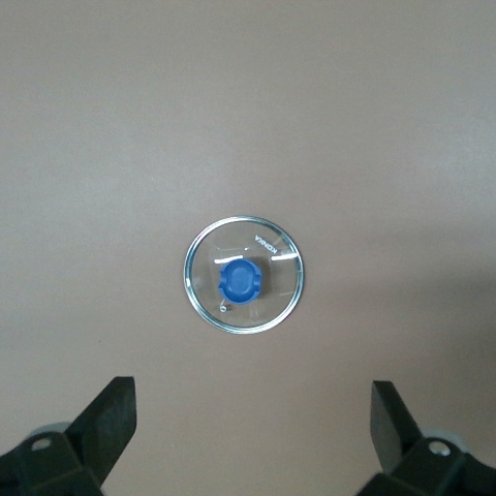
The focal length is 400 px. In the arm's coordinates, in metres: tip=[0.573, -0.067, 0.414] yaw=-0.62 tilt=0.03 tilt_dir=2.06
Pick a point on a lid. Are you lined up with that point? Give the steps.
Lid: at (245, 266)
Where the gripper would land: (281, 274)
Offset right in the picture ≈ -0.046 m
Offset up in the picture ≈ 0.019 m
Picture right, in the arm's axes = (cos(yaw), sin(yaw)) = (cos(-0.62), sin(-0.62)) = (0.814, -0.581)
Picture up, in the arm's axes = (-sin(yaw), cos(yaw)) = (0.581, 0.814)
Move = offset right * picture right + offset up * picture up = -0.046 * (0.814, -0.581) + 0.019 * (0.581, 0.814) = (-0.026, 0.042) m
New position = tip + move = (0.573, -0.067) + (-0.026, 0.042) = (0.547, -0.025) m
Distance to move = sqrt((-0.026)^2 + 0.042^2) = 0.049 m
Lined up (within 0.02 m)? 0.049 >= 0.02, so no
